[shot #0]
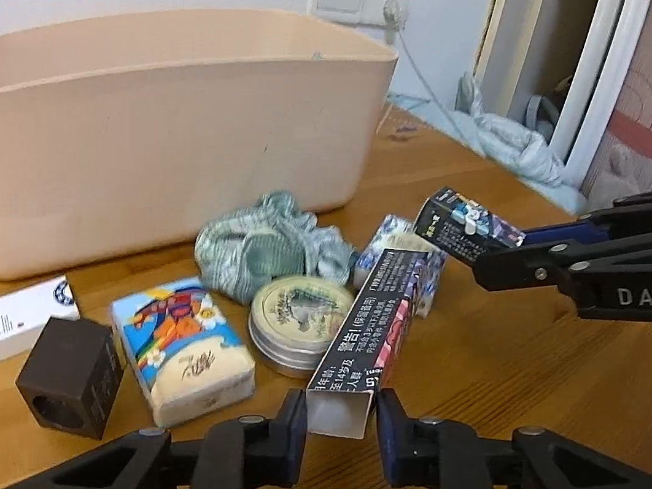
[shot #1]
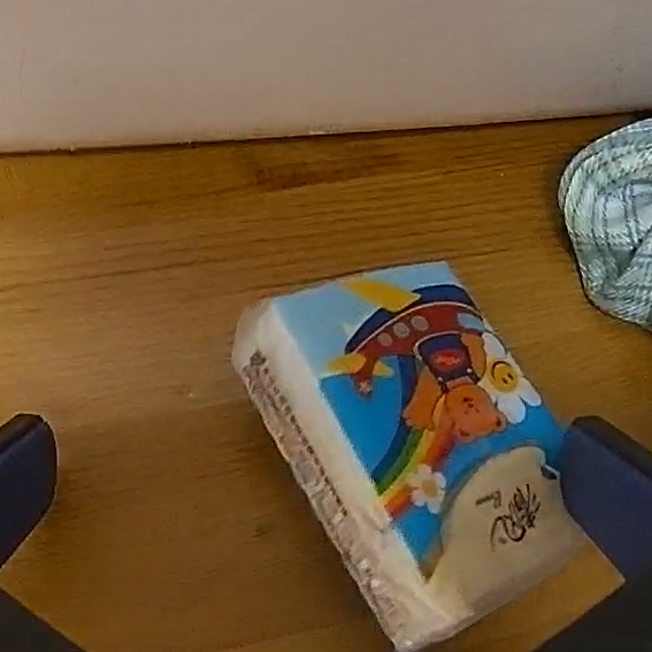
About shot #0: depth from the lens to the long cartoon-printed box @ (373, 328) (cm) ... 17.0
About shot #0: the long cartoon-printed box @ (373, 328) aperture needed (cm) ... 2.3
